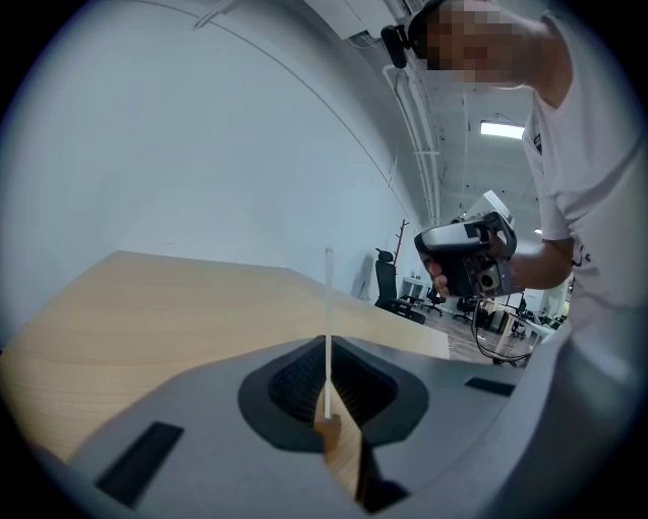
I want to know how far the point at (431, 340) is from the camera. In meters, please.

about 0.391 m

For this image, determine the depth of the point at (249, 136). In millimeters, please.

about 659 mm

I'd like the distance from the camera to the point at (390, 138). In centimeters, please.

about 175.0 cm

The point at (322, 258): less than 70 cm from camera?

no

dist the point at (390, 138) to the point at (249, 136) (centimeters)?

about 201.5 cm

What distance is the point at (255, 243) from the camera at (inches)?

about 33.8 in

